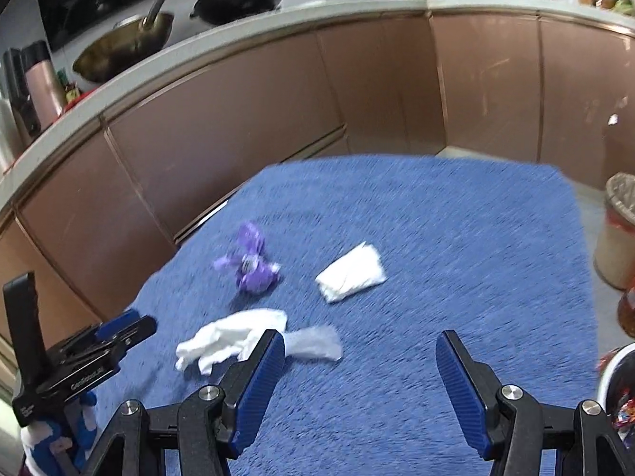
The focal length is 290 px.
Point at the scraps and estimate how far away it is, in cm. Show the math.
Position in the image: (350, 273)
Endpoints: (319, 288), (380, 258)
Apparent size = √((380 - 319)² + (288 - 258)²) = 68 px
Real size ≈ 7.1 cm
Distance = focal length × real size / apparent size = 290 × 7.1 / 68 = 30.3 cm
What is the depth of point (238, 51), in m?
0.482
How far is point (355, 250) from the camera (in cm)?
32.1
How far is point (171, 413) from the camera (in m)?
0.063
